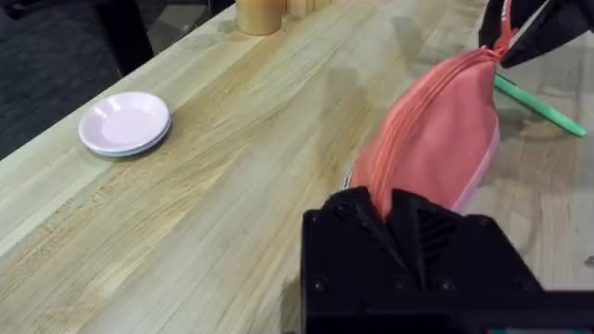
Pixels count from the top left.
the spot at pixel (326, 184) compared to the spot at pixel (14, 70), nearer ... The spot at pixel (326, 184)
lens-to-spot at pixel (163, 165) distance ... 305mm
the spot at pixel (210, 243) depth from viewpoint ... 260mm
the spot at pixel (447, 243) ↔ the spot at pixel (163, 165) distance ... 253mm
